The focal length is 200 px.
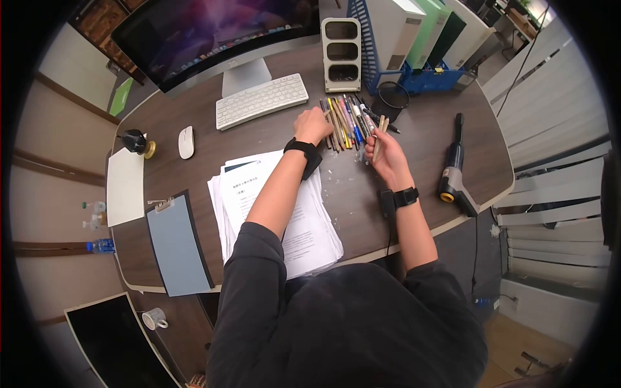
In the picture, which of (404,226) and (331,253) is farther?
(331,253)

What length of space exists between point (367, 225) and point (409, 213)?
0.137 m

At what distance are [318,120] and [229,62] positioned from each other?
1.170 ft

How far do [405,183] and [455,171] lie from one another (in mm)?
202

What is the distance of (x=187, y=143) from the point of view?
0.510 m

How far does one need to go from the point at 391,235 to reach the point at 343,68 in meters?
0.516

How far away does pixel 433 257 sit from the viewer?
1.257 ft

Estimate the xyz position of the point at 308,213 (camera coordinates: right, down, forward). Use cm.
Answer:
(-1.4, 3.2, 46.3)

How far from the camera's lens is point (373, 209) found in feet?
1.667

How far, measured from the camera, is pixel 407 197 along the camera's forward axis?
395mm

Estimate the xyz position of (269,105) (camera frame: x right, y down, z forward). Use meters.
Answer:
(-0.128, -0.269, 0.511)

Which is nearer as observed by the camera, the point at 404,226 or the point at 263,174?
the point at 404,226

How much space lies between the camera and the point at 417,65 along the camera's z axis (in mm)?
395

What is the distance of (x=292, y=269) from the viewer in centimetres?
45.0

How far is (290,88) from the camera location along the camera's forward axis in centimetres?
51.7

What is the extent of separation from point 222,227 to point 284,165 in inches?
10.18

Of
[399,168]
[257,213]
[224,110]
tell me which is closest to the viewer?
[257,213]

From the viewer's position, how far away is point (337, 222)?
49.4 cm

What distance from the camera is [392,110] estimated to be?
0.508 metres

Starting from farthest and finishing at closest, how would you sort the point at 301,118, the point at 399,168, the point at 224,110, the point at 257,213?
the point at 224,110, the point at 301,118, the point at 399,168, the point at 257,213

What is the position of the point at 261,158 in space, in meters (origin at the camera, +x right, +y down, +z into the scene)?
(-0.134, -0.107, 0.489)

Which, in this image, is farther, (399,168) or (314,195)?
(314,195)

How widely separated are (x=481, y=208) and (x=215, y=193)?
0.793 meters
